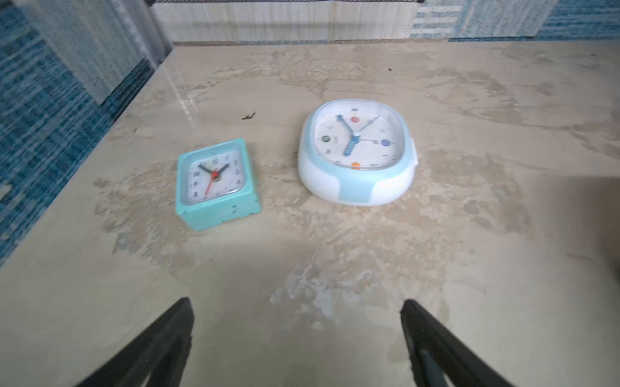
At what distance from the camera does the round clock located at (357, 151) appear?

about 0.174 meters

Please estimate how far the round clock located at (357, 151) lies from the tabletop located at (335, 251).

about 0.076 meters

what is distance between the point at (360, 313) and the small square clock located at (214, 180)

about 0.138 meters

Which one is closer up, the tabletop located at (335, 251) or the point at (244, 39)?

the tabletop located at (335, 251)

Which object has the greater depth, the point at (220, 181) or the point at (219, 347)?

the point at (220, 181)

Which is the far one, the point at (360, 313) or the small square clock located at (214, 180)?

the small square clock located at (214, 180)

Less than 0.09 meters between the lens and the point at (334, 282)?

no

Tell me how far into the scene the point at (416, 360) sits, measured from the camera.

about 0.085 meters

